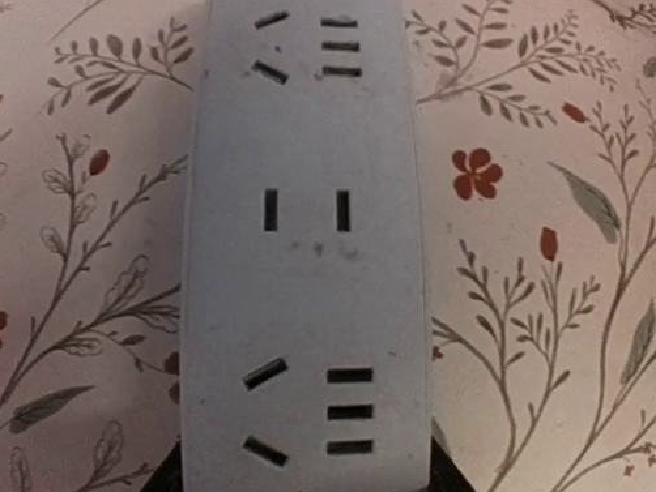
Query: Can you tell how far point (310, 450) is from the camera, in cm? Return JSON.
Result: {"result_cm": 6.9}
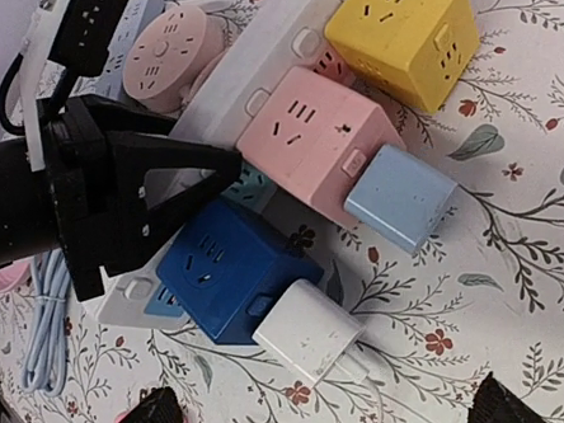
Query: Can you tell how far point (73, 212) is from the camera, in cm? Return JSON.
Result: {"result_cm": 15.8}
